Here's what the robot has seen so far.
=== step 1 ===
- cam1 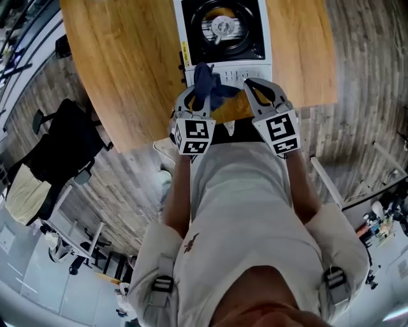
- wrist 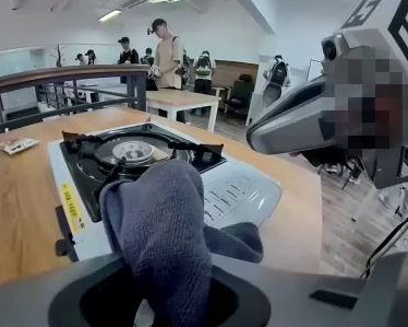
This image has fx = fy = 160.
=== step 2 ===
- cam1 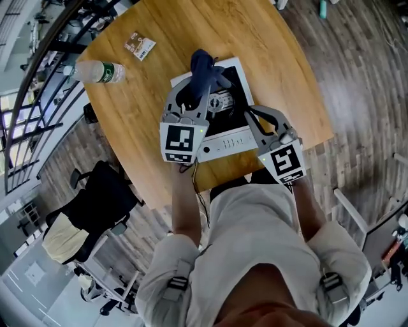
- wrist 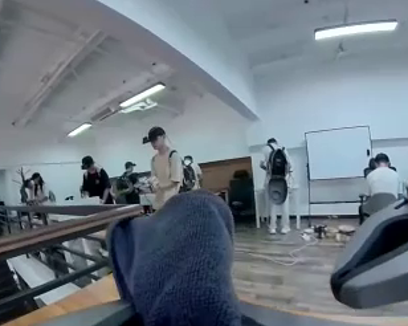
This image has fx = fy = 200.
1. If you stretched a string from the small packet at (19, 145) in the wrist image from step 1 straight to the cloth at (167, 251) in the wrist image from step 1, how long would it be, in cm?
~53.3 cm
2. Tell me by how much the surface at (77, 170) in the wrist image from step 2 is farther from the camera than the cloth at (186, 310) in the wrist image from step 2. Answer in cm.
~502.9 cm
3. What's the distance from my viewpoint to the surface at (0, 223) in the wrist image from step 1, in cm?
~11.8 cm
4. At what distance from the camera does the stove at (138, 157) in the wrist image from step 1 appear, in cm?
~23.9 cm
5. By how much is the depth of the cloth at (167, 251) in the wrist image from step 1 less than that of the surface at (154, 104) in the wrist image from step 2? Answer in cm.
403.6 cm
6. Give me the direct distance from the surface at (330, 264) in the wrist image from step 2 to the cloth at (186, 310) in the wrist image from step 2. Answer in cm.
~265.3 cm
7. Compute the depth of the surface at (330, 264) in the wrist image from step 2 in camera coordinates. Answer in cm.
~199.0 cm
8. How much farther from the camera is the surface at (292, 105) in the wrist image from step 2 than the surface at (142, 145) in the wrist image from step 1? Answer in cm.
357.0 cm
